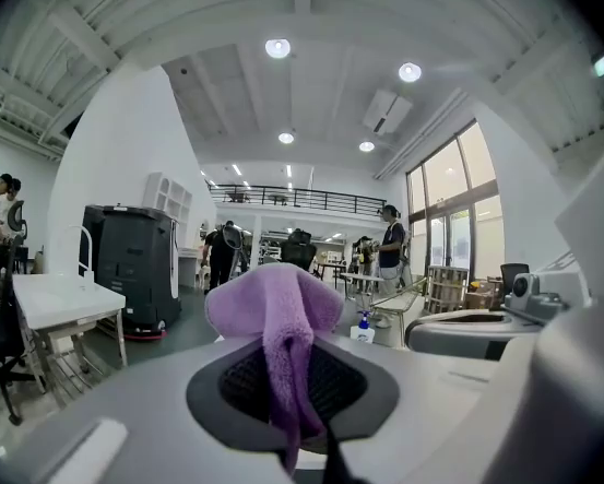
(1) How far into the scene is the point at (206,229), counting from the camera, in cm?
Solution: Roughly 388.0 centimeters.
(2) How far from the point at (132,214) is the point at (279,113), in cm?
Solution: Roughly 627.8 centimeters.
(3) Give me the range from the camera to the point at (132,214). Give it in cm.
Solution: Roughly 83.9 centimeters.
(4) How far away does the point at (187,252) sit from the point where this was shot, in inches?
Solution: Roughly 96.0 inches.
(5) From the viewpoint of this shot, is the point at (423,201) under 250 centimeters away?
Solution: No.
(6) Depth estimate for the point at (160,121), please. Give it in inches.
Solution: Roughly 68.3 inches.
